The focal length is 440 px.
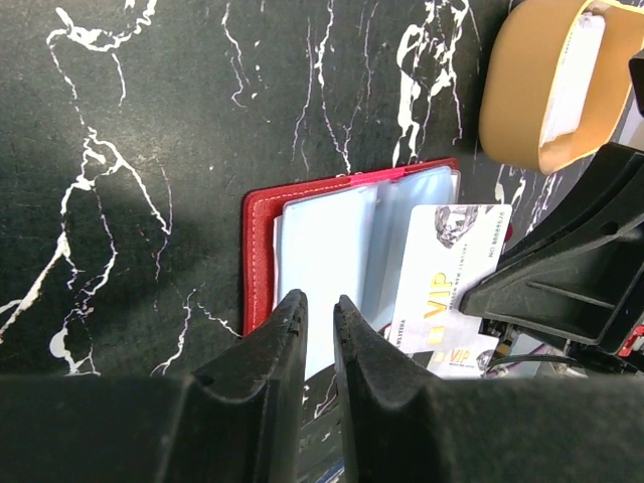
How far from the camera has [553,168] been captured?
11.10 inches

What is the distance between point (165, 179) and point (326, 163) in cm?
7.4

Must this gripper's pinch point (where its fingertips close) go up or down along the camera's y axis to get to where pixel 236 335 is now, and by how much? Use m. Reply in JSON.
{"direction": "down", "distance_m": 0.021}

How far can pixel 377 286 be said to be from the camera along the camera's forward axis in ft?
0.744

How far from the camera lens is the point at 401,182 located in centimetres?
21.9

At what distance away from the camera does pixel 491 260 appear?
0.221m

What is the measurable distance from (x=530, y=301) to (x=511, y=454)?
22.5 centimetres

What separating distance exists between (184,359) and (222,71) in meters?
0.109

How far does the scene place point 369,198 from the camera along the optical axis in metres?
0.210

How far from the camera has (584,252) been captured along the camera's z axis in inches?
8.77

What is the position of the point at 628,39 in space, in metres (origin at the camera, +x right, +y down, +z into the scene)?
(0.243, -0.160, 0.340)

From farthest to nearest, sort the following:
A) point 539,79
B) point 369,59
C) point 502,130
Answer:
point 502,130
point 539,79
point 369,59

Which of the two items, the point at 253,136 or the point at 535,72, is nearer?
the point at 253,136

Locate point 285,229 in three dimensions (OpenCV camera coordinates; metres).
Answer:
(-0.015, -0.005, 0.174)

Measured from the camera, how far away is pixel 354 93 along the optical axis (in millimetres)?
189

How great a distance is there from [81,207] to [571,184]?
511 mm

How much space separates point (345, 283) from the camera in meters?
0.216

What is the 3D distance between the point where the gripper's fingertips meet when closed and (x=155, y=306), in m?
0.058

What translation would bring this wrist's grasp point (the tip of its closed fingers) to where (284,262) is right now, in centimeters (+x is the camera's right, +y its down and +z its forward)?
(-1.4, -1.1, 3.1)

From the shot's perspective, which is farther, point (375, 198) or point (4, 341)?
point (375, 198)

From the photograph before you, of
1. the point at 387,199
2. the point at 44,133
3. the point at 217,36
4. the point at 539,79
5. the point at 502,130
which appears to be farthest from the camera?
the point at 502,130

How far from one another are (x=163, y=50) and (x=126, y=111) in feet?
0.068

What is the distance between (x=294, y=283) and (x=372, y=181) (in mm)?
65

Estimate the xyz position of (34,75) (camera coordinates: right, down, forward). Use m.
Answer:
(-0.070, -0.041, 0.106)

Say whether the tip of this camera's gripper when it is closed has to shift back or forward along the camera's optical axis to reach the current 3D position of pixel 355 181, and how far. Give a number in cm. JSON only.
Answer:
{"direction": "forward", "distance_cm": 5.6}

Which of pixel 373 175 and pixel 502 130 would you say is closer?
pixel 373 175

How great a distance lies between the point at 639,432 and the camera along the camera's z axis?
3.0 cm
